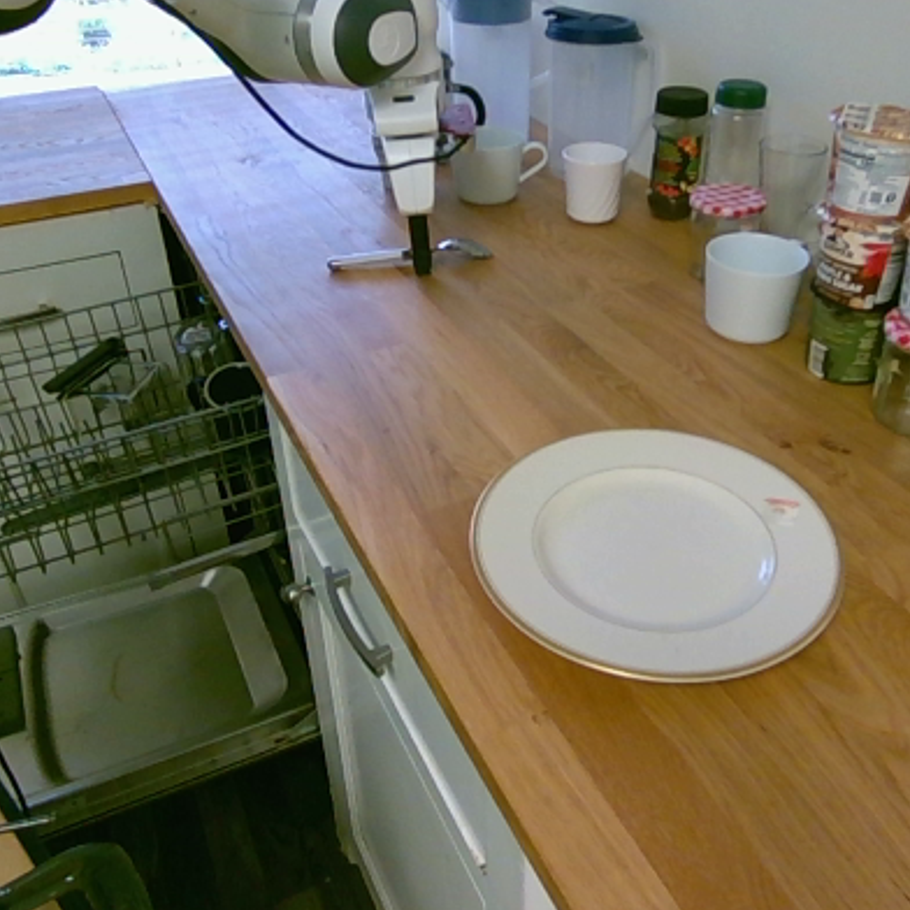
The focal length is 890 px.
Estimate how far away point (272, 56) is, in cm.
83.2
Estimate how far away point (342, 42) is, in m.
0.79
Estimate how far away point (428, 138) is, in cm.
89.0
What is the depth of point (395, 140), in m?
0.89
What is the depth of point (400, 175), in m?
0.89
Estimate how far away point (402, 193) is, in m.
0.90
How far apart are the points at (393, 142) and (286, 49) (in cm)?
13.1
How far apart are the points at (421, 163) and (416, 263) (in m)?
0.14
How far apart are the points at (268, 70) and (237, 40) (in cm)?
3.7
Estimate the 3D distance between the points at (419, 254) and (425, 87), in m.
0.18
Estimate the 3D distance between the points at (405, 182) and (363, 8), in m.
0.17
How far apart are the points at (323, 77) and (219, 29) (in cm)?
10.1
